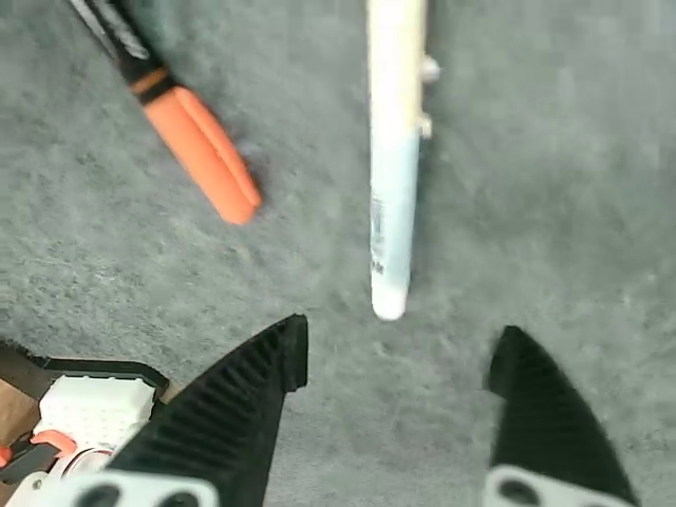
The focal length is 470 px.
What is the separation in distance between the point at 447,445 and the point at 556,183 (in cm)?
13.9

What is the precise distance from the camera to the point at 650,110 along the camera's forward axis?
11.6 cm

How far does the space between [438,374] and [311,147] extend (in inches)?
4.17

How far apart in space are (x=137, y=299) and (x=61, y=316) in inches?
1.80

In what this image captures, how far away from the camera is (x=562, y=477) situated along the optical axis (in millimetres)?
77

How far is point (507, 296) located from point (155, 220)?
0.124 metres

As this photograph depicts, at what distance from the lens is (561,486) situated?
0.073 metres

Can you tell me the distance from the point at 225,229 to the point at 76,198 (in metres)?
0.054

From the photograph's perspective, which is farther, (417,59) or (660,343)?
(660,343)

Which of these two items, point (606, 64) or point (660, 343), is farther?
point (660, 343)

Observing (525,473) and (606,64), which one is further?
(606,64)

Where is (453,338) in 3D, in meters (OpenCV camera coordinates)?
(0.039, 0.031, 0.177)

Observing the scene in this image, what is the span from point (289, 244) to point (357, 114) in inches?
2.08

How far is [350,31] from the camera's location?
118 millimetres

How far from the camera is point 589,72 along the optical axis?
0.373 feet

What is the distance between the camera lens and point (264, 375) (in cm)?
10.5

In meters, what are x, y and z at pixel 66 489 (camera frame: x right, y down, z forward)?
(-0.042, 0.035, 0.071)

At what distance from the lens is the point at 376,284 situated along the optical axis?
0.155 metres

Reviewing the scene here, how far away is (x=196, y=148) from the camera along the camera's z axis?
135mm

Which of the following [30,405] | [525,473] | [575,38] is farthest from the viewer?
[30,405]

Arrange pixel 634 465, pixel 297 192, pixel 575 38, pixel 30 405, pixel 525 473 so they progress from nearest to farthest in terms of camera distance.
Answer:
pixel 525 473, pixel 575 38, pixel 297 192, pixel 634 465, pixel 30 405

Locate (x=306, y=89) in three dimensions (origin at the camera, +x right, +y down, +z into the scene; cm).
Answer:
(-1.1, -4.5, 12.9)

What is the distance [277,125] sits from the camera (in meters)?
0.137
